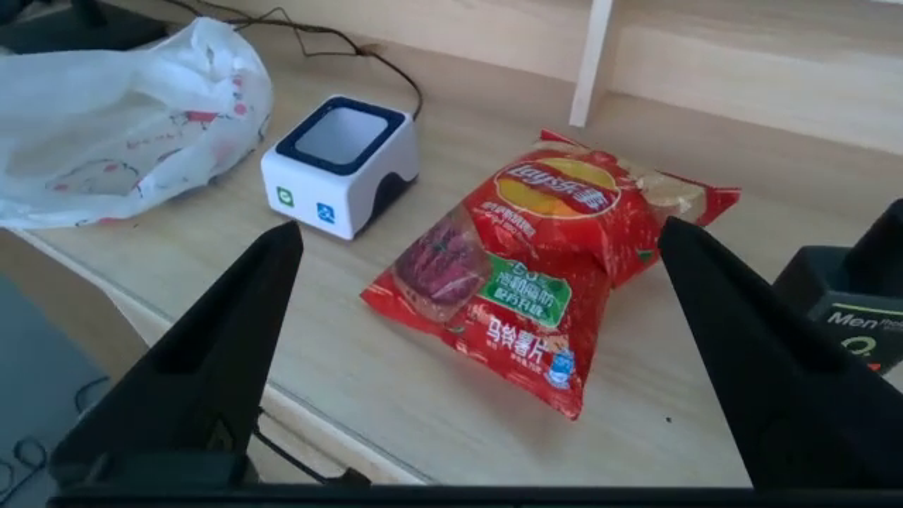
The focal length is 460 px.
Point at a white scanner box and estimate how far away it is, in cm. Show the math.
Location: (340, 168)
Opposite edges: (286, 214), (405, 113)
Apparent size = √((405 − 286)² + (214 − 113)²) = 156 px
Actual size ≈ 13.4 cm
Distance from the camera = focal length × actual size ÷ apparent size = 460 × 13.4 ÷ 156 = 39.5 cm
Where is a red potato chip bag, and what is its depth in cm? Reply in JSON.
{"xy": [500, 282], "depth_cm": 27.6}
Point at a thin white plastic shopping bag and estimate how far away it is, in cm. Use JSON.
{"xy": [130, 124], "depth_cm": 50.4}
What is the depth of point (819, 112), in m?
0.454
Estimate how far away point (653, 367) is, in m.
0.284
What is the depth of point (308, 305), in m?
0.334
